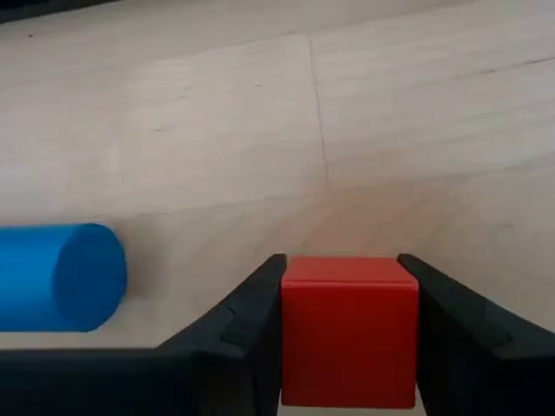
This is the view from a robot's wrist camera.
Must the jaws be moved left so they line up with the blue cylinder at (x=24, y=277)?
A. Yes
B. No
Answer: A
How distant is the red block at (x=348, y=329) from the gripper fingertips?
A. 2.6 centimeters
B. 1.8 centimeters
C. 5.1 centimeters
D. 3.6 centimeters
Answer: D
